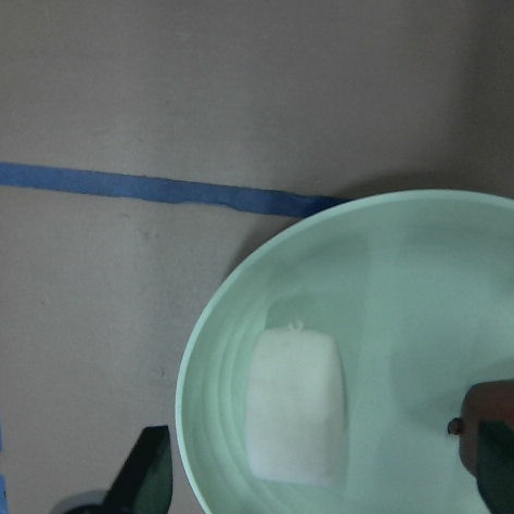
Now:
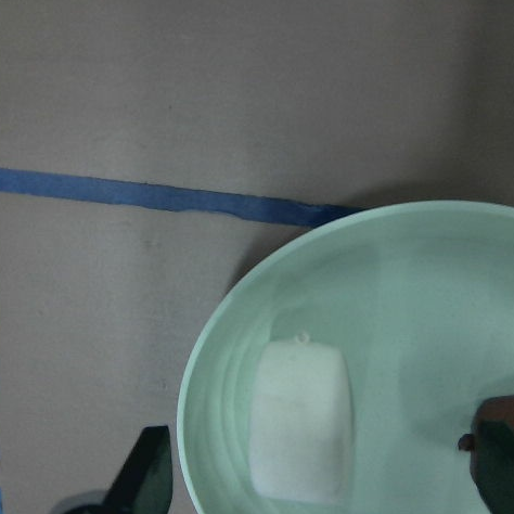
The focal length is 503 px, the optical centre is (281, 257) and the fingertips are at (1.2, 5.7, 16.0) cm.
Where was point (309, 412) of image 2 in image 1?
[302, 396]
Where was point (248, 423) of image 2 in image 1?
[244, 408]
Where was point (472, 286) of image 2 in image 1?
[460, 274]
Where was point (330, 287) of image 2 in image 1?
[322, 276]
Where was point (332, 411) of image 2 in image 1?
[324, 394]
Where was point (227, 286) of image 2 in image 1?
[223, 276]
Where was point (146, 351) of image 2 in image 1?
[146, 341]
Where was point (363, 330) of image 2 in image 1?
[355, 317]
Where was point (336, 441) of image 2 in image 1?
[328, 424]
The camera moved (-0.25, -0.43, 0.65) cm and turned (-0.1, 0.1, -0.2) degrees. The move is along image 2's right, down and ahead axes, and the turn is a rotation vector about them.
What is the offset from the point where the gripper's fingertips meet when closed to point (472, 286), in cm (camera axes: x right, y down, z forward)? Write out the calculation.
Match in image 1: (460, 274)
Lens distortion: small
With the camera's turn undone = (460, 274) rotated by (0.1, -0.1, 0.2) degrees = (459, 274)
Disparity in x = 459 - 472 = -13 px
Pixels from centre = 459 - 281 = 178 px
Depth = (focal length * move right - pixels from centre * move ahead) / disparity = (503 * (-0.25) - 178 * 0.65) / (-13) = (-125.75 - 115.7) / (-13) = -241.45 / (-13) = 18.6 cm
Right of the camera = (x - centre x) * depth / focal length = (472 - 281) * 18.6 / 503 = 7.1 cm
Down from the camera = (y - centre y) * depth / focal length = (286 - 257) * 18.6 / 503 = 1.1 cm
From the fingertips = (right, down, depth) - fingertips = (7.1, 1.1, 18.6) - (1.2, 5.7, 16.0) = (5.9, -4.6, 2.6) cm
Between the fingers? no
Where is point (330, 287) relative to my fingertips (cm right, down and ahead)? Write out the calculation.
Match in image 1: (322, 276)
Lens distortion: small
With the camera's turn undone = (322, 276) rotated by (0.1, -0.1, 0.2) degrees = (321, 275)
Disparity in y = 275 - 287 = -12 px
Pixels from centre = 275 - 257 = 18 px
Depth = (focal length * move down - pixels from centre * move ahead) / disparity = (503 * (-0.43) - 18 * 0.65) / (-12) = (-216.29 - 11.7) / (-12) = -227.99 / (-12) = 19.0 cm
Right of the camera = (x - centre x) * depth / focal length = (330 - 281) * 19.0 / 503 = 1.9 cm
Down from the camera = (y - centre y) * depth / focal length = (287 - 257) * 19.0 / 503 = 1.1 cm
From the fingertips = (right, down, depth) - fingertips = (1.9, 1.1, 19.0) - (1.2, 5.7, 16.0) = (0.7, -4.6, 3.0) cm
Between the fingers? no
